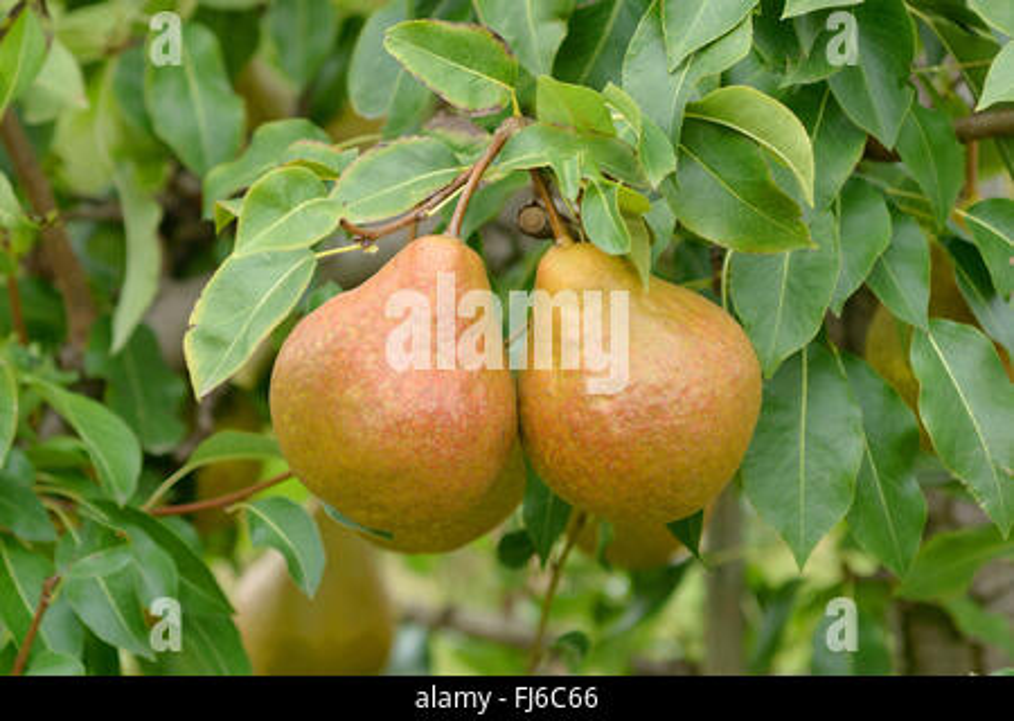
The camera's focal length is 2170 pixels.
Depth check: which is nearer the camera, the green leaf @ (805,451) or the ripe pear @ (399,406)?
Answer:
the ripe pear
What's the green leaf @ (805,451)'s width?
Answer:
approximately 3.7 cm
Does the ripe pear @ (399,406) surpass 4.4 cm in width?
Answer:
yes
